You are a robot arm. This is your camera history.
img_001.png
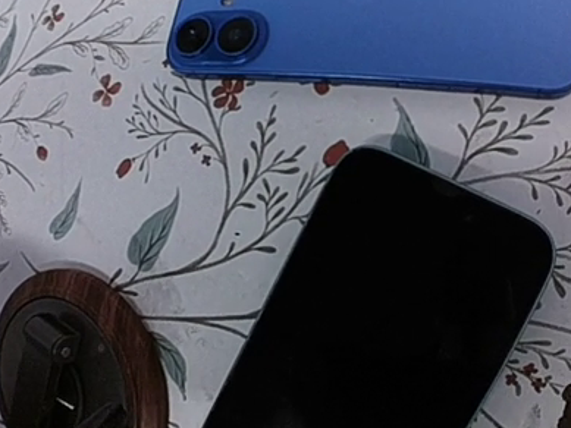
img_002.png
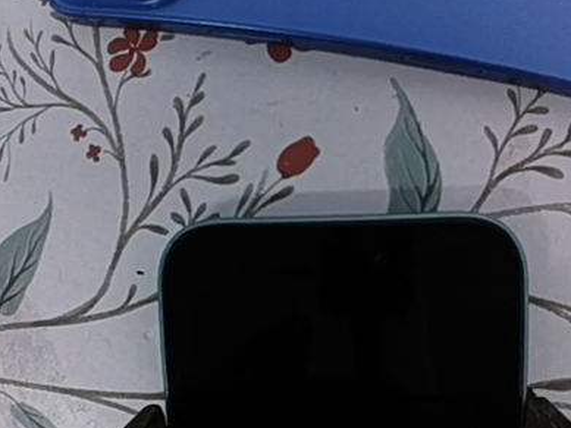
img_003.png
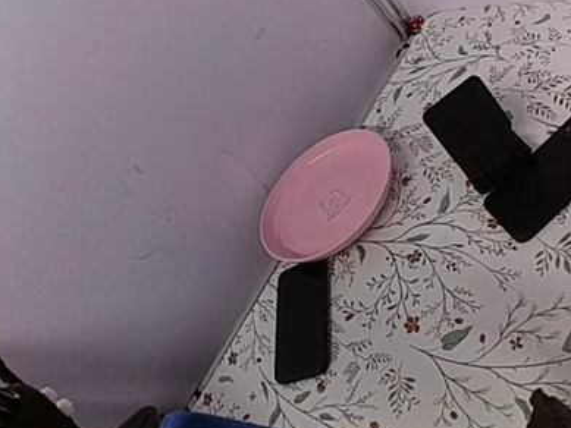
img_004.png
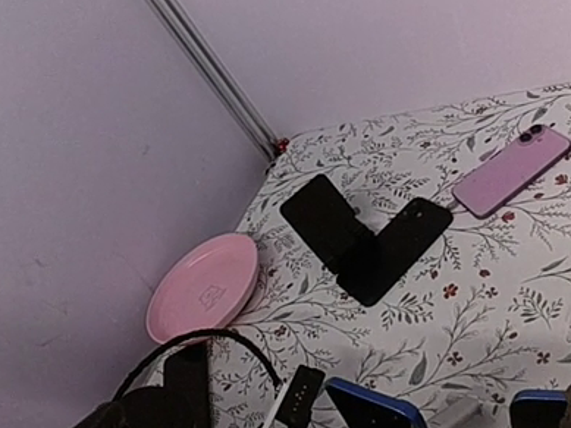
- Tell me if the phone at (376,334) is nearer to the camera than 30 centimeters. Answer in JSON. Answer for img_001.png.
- {"value": true}
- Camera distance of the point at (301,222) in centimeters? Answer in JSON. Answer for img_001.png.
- {"value_cm": 16.0}
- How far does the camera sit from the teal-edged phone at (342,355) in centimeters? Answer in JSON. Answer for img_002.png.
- {"value_cm": 9.0}
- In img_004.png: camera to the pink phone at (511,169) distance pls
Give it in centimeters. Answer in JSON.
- {"value_cm": 53.2}
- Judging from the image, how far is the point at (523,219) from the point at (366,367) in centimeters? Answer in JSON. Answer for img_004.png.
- {"value_cm": 22.6}
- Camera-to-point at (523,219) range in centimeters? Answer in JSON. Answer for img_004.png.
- {"value_cm": 48.6}
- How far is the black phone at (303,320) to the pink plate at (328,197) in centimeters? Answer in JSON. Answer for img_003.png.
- {"value_cm": 16.7}
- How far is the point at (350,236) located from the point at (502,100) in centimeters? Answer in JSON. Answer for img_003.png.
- {"value_cm": 23.6}
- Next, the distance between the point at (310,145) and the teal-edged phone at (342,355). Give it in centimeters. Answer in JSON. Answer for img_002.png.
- {"value_cm": 4.2}
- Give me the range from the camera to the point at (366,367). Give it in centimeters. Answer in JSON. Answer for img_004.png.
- {"value_cm": 48.2}
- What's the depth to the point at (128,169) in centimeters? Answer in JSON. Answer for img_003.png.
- {"value_cm": 59.4}
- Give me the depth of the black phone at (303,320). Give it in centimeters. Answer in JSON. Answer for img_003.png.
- {"value_cm": 55.6}
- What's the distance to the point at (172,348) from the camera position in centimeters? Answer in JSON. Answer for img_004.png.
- {"value_cm": 66.0}
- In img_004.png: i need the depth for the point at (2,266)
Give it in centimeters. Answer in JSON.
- {"value_cm": 59.6}
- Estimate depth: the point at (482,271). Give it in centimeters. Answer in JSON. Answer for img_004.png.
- {"value_cm": 47.5}
